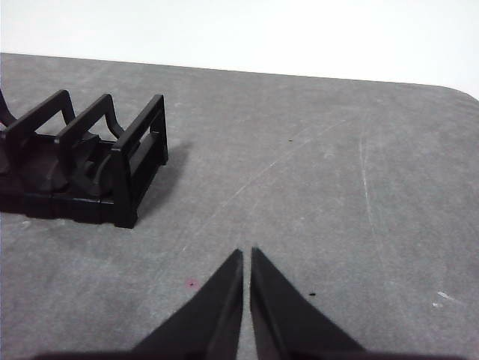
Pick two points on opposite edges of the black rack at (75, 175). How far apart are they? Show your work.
True size: about 9.7 cm
Edge pixels: (78, 221), (84, 110)
Size in the image = sqrt((84 - 78)^2 + (221 - 110)^2) = 111 px
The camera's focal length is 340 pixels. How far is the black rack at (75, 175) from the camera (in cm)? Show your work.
Distance from the camera = focal length * true size / size in the image = 340 * 9.7 / 111 = 29.7 cm
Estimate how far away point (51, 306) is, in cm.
22.7
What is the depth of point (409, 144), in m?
0.467
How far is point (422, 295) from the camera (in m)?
0.256
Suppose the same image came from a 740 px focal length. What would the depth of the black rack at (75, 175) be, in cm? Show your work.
Distance from the camera = focal length * true size / size in the image = 740 * 9.7 / 111 = 64.7 cm
